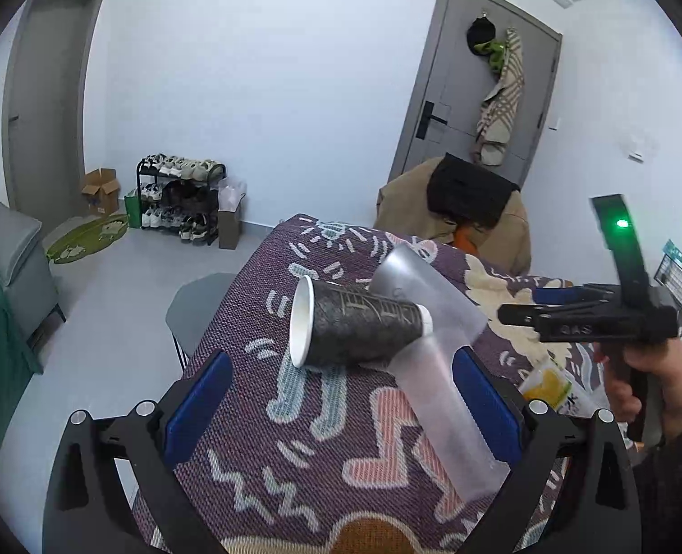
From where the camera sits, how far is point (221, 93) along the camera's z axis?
4.315 ft

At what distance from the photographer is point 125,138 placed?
1443 millimetres

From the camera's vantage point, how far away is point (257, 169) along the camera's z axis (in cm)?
160.9

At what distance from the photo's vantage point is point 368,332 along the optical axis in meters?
0.243

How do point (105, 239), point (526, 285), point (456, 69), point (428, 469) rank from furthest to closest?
1. point (105, 239)
2. point (456, 69)
3. point (526, 285)
4. point (428, 469)

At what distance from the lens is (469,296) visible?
1.459 feet

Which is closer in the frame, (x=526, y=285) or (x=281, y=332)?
(x=281, y=332)

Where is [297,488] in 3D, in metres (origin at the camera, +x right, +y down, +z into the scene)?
(-0.034, 0.164, 0.166)

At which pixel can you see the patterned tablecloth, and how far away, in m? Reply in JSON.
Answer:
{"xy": [260, 417], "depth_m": 0.208}

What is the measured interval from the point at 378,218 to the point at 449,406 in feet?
2.930

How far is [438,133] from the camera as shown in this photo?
4.594 feet

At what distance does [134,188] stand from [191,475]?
2342 millimetres

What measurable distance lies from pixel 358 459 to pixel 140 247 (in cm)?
190.8

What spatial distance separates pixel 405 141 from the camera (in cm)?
145.3

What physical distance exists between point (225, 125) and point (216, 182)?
375 millimetres

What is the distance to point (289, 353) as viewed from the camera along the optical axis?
275mm

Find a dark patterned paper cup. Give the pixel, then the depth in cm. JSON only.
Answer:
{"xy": [357, 329], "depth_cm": 23.9}

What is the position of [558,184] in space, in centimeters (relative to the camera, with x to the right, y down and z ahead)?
(122.6, -51.3, 113.7)

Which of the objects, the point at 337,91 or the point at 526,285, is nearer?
the point at 526,285
